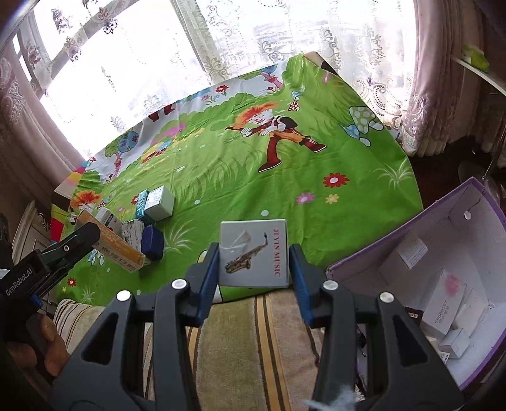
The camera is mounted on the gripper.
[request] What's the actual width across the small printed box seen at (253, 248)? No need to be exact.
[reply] 4 cm.
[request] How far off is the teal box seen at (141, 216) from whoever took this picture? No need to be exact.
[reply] 29 cm.
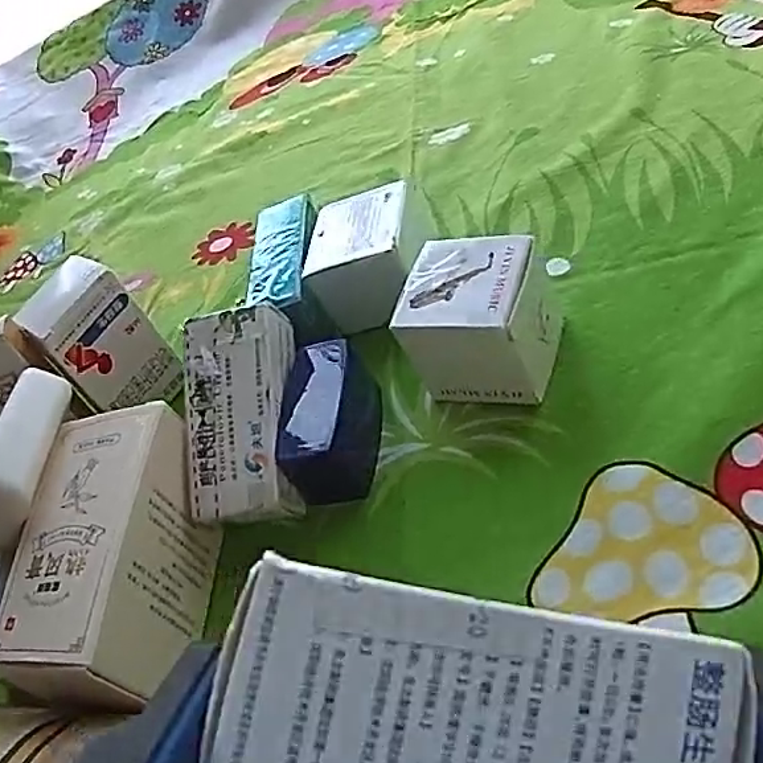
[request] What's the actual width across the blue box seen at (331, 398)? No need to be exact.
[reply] 4 cm.
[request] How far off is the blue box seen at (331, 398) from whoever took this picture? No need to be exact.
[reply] 27 cm.
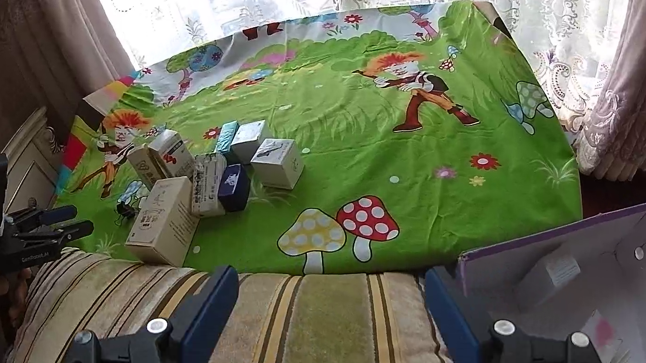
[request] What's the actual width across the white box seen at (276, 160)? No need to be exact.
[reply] 6 cm.
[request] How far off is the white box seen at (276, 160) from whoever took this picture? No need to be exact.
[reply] 30 cm.
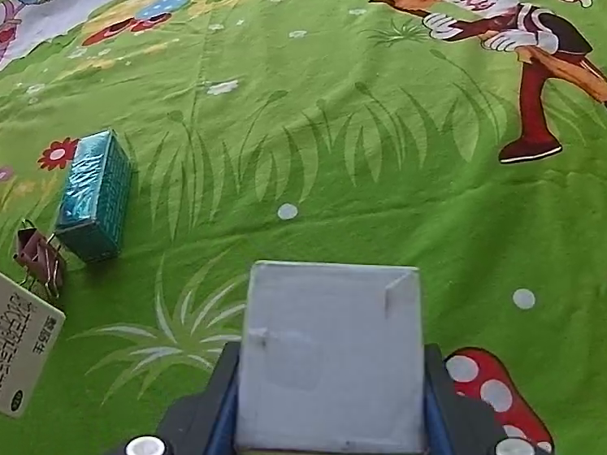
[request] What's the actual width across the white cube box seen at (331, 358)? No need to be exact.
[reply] 4 cm.
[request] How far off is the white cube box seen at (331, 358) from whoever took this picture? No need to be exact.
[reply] 10 cm.
